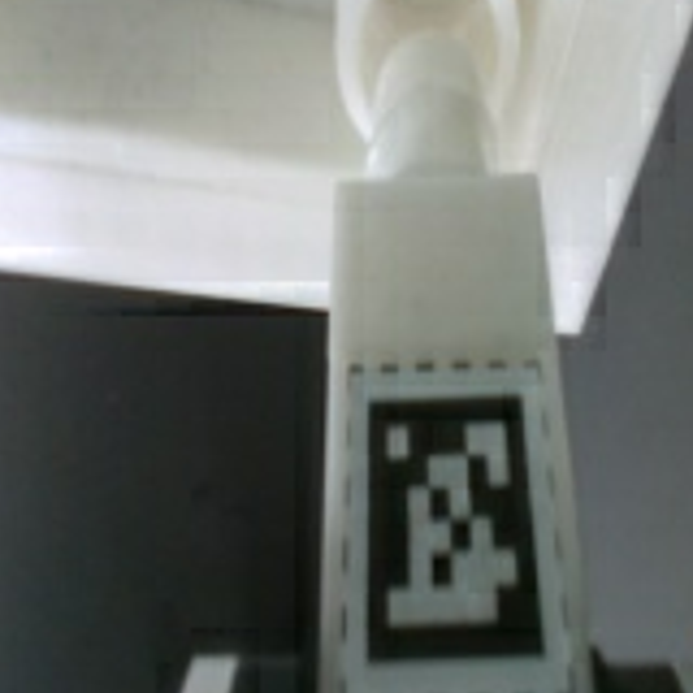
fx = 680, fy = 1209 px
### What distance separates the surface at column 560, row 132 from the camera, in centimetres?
Approximately 13.2 cm

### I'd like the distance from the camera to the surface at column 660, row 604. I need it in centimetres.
Approximately 31.3 cm

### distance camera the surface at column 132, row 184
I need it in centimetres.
Approximately 14.2 cm

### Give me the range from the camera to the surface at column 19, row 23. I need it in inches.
Approximately 5.6 in

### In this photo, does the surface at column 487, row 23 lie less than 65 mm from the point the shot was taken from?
No

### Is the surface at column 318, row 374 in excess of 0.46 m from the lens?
No

